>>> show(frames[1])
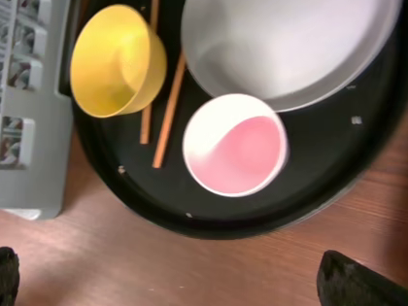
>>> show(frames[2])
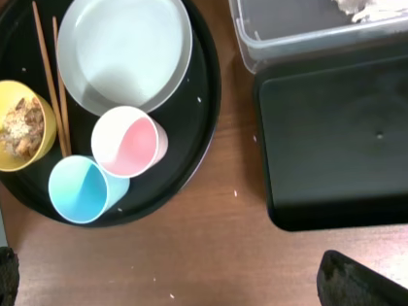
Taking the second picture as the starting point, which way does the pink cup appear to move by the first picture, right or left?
Right
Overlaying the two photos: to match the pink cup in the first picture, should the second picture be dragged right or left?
Right
